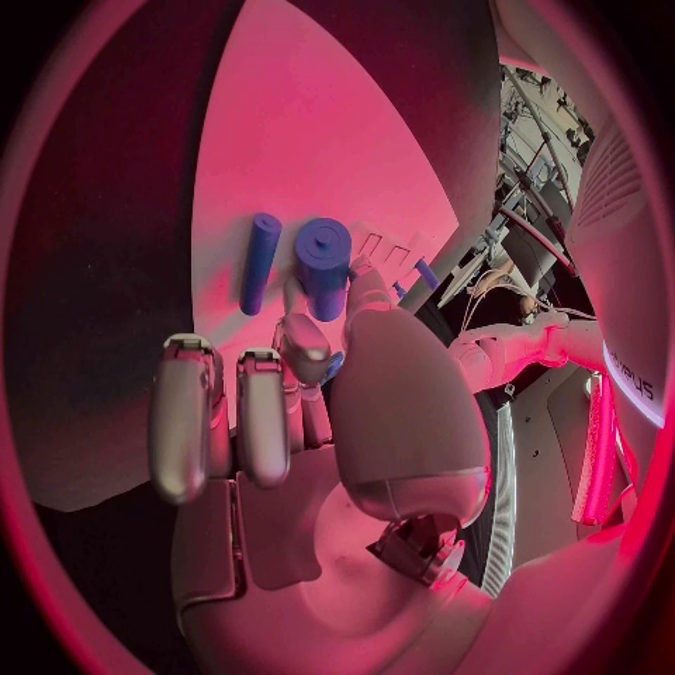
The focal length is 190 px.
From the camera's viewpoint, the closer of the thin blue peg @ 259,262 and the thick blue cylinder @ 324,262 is the thin blue peg.
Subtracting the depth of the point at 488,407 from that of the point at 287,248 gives -2.054 m.
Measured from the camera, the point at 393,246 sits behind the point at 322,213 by 0.051 m.
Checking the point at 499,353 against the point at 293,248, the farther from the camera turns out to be the point at 499,353.
